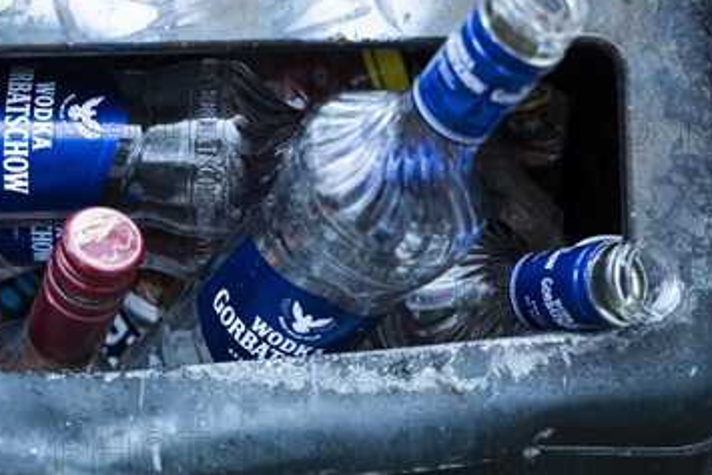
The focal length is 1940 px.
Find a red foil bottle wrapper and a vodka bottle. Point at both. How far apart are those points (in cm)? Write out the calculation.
Red foil bottle wrapper: pixel (85, 285), depth ≈ 73.3 cm
Vodka bottle: pixel (37, 143), depth ≈ 80.1 cm
Difference in the image plane ≈ 6.1 cm
Depth difference = 80.1 − 73.3 = 6.8 cm
Distance = √(difference in the image plane² + depth difference²) = √(6.1² + 6.8²) = 9.1 cm
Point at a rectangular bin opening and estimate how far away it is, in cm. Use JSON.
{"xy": [279, 69], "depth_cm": 86.7}
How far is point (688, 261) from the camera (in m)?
0.778
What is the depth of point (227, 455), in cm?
74.0
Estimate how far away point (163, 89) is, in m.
0.849
